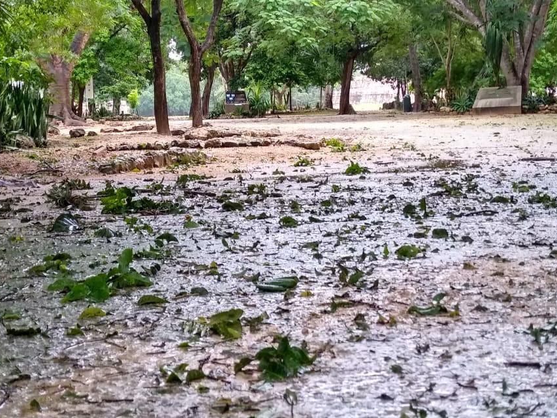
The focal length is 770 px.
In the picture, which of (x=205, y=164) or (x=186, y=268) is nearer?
(x=186, y=268)

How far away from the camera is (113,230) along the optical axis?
4726 millimetres

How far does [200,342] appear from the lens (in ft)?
8.32

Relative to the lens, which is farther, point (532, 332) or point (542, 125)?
point (542, 125)

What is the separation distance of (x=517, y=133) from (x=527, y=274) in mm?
10985

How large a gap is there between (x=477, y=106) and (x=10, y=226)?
67.1ft

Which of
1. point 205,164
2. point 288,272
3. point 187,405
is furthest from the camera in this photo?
point 205,164

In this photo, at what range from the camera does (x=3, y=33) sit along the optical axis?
921cm

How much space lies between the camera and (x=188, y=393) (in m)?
2.10

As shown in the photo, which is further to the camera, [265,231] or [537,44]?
[537,44]

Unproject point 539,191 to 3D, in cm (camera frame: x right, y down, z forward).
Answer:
(204, -14, 603)

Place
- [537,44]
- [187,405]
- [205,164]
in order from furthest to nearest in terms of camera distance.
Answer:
[537,44] → [205,164] → [187,405]

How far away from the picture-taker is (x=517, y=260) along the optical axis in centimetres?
355

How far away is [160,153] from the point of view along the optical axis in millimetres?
9620

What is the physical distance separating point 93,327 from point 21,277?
39.3 inches

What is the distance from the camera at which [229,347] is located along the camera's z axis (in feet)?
8.12

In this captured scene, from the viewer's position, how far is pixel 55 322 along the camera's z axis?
2814 millimetres

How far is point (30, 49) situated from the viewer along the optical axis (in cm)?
1773

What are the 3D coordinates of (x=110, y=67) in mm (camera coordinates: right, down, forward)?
(-8289, -6982, 37773)

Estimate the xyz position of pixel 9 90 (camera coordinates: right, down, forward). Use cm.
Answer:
(-443, -195, 1255)

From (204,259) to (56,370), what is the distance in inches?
62.6

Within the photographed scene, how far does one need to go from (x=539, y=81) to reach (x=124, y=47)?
852 inches

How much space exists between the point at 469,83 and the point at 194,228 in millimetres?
31410
